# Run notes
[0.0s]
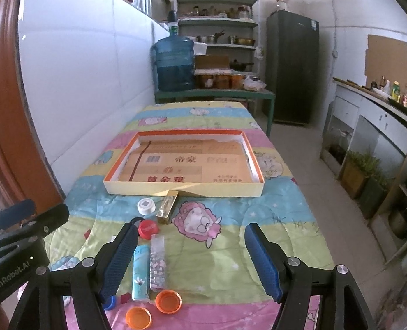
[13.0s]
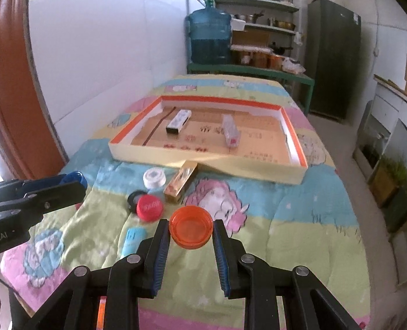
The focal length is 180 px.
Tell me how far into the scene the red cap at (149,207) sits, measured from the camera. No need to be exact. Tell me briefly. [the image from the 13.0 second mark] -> 7 inches.
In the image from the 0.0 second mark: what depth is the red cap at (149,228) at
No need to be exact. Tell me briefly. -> Looks like 9 inches.
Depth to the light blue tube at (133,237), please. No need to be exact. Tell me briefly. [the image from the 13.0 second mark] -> 6 inches from the camera.
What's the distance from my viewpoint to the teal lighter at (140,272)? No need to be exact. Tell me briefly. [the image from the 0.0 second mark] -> Depth: 7 inches.
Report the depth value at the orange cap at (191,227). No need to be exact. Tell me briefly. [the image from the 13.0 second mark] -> That's 5 inches.
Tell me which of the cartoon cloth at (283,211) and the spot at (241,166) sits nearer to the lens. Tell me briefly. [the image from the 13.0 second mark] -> The cartoon cloth at (283,211) is the nearer one.
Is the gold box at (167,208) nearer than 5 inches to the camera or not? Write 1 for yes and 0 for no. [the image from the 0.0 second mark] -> 0
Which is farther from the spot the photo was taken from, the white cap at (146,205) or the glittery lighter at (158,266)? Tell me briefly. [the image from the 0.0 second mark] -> The white cap is more distant.
